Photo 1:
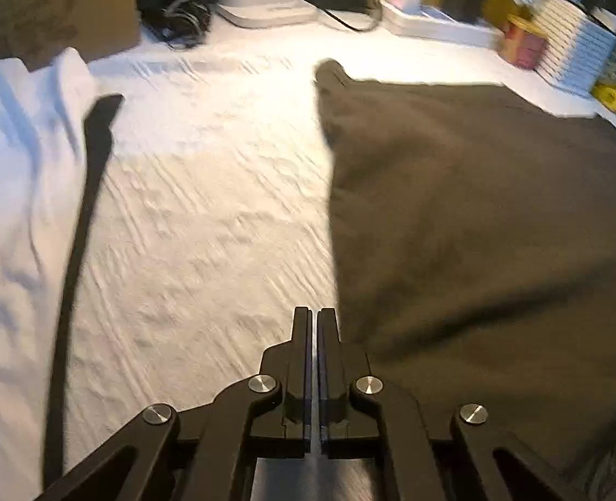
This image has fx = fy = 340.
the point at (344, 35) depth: 29 centimeters
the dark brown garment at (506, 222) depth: 17 centimeters
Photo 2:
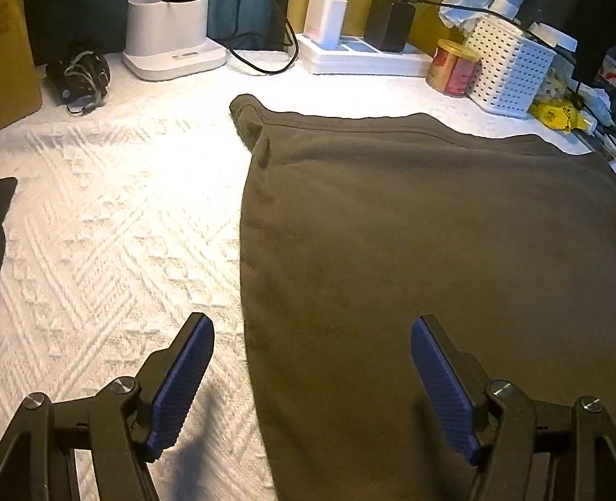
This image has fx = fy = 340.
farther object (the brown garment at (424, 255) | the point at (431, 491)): The brown garment at (424, 255)
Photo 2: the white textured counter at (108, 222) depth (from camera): 16 centimeters
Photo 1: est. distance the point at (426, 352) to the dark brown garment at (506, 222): 10 centimeters
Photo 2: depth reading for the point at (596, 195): 26 centimeters
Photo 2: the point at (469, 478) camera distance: 10 centimeters
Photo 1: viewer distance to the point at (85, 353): 12 centimeters
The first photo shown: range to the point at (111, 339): 12 centimeters
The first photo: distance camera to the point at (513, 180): 19 centimeters
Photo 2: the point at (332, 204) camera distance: 19 centimeters
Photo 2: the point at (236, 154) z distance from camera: 21 centimeters
